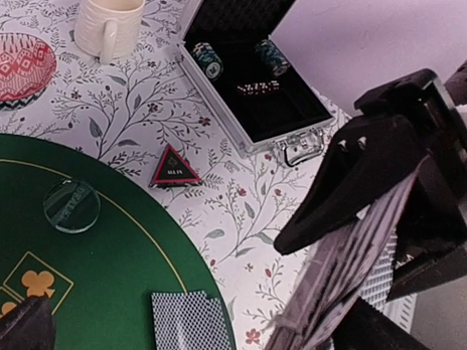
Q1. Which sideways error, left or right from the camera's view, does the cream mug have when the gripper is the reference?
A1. left

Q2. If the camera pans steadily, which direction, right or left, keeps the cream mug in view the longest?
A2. left

